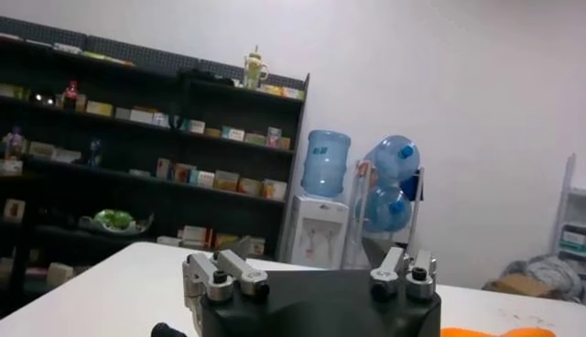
Q1. Estimate the distance between the camera and the spot at (41, 234).
A1. Approximately 1.66 m.

Q2. Give me the depth of the spot at (493, 233).
A2. That's 2.28 m.

Q3. Which is nearer in depth, the spot at (519, 247) or the spot at (10, 254)?
A3. I'd say the spot at (10, 254).

